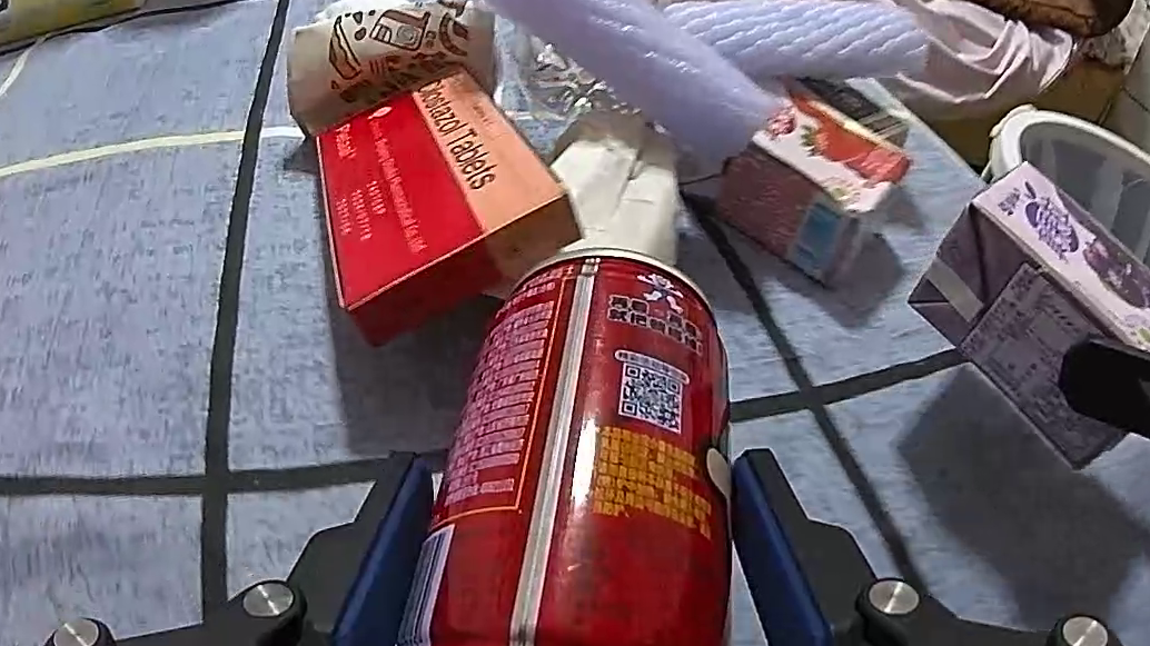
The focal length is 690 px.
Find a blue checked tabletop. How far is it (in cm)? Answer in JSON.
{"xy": [35, 310], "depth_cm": 17.0}
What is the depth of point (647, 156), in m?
0.207
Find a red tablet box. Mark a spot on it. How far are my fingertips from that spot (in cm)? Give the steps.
Where the fingertips would meet: at (583, 466), depth ≈ 13.1 cm
Red tablet box: at (426, 199), depth ≈ 17.4 cm
Ahead = object depth - fingertip depth = 17.4 - 13.1 = 4.3 cm
Right of the fingertips ≈ -4.1 cm
Down from the fingertips ≈ -5.8 cm
Straight-line distance = sqrt(ahead^2 + right^2 + down^2) = sqrt(4.3^2 + (-4.1)^2 + (-5.8)^2) = 8.3 cm
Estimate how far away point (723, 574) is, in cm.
9.6
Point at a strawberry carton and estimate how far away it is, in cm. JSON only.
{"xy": [814, 175], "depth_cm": 22.0}
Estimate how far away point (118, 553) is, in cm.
12.6
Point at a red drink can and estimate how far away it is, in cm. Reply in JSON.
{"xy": [592, 455], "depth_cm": 9.7}
